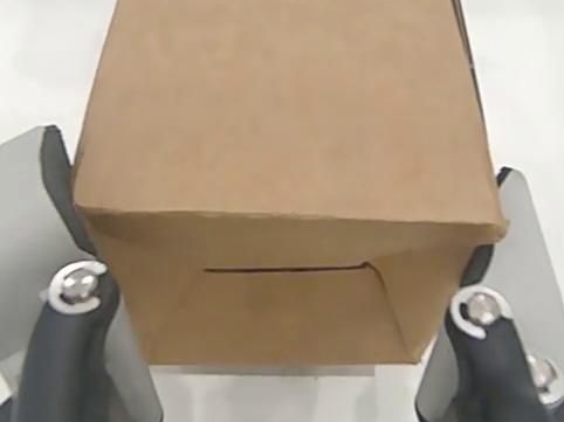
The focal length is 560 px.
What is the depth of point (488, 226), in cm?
10.6
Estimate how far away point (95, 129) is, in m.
0.108
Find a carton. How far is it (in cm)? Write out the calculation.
Pixel: (283, 106)
Edge pixels: (77, 159), (494, 177)
Span in pixels = sqrt((494 - 77)^2 + (177 - 159)^2) = 417 px
Real span: about 8.1 cm
Depth = focal length * real span / span in pixels = 560 * 8.1 / 417 = 10.9 cm
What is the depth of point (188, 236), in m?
0.108
